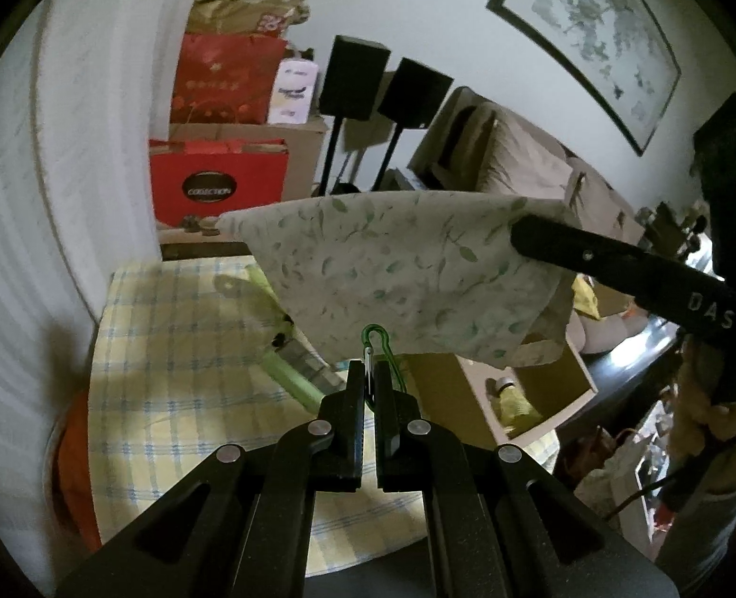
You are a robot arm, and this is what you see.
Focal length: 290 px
Give the depth of the spot at pixel column 404, row 293 relative to the camera.

~162 mm.

Estimate how far from the lens the spot at pixel column 325, row 237 is.

~162 mm.

If I'm looking through this camera, how far away is the spot at pixel column 290, row 108?

~554 mm.

From this vantage point, how far off is the spot at pixel column 429, row 251?

~139 mm.

Estimate the camera's range to the spot at pixel column 149, row 230.

~400 mm.

The spot at pixel column 426, row 250 is how far from the camera?

~141 mm.

Along the viewing direction, how far away is the spot at pixel column 345, row 176?

~1121 mm.

Estimate the real-world distance between the spot at pixel column 404, row 293 and the spot at pixel column 325, row 237.

~54 mm.

